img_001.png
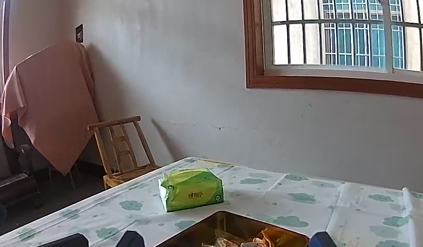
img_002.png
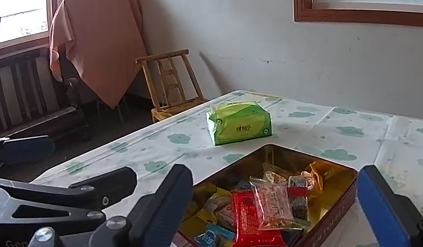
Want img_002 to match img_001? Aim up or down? Up.
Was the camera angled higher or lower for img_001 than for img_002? Higher.
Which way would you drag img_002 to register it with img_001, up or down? Down.
